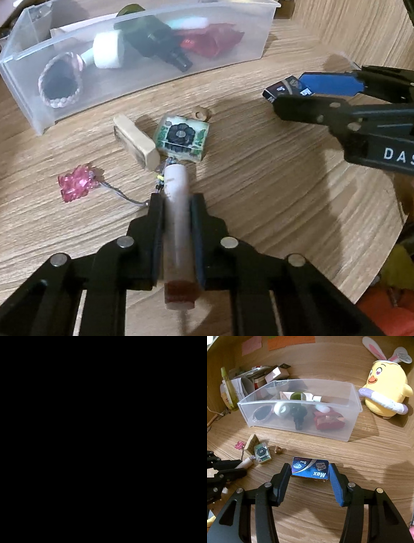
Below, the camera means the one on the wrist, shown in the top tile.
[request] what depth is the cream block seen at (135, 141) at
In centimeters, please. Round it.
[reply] ~13 cm.
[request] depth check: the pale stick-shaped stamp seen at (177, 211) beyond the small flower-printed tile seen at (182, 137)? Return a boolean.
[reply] False
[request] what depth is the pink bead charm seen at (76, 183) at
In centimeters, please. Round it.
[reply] ~13 cm.
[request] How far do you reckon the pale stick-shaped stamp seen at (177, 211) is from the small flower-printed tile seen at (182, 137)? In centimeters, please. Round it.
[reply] ~5 cm.
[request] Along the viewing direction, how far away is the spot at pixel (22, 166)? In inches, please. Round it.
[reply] ~5 in.
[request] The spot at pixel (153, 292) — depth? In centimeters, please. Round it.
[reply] ~10 cm.
